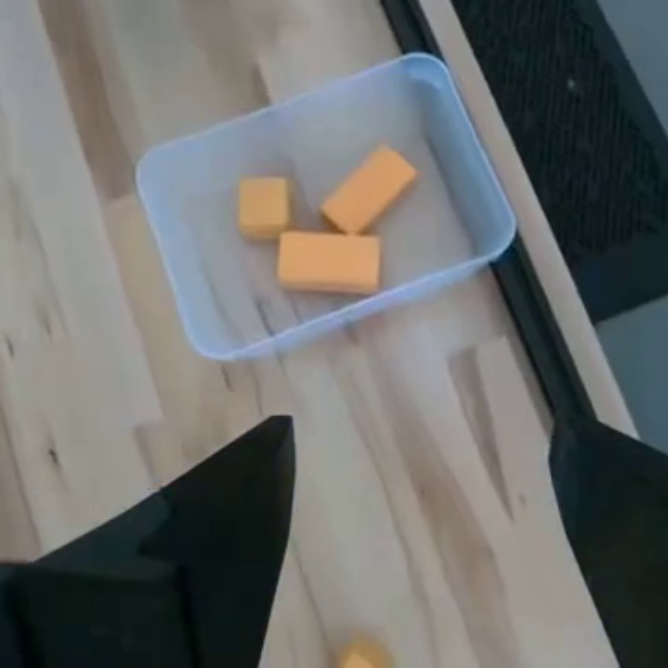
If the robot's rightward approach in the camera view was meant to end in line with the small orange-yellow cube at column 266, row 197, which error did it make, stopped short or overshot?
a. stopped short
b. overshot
b. overshot
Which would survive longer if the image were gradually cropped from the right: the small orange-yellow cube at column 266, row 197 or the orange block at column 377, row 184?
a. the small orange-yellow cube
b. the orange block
a. the small orange-yellow cube
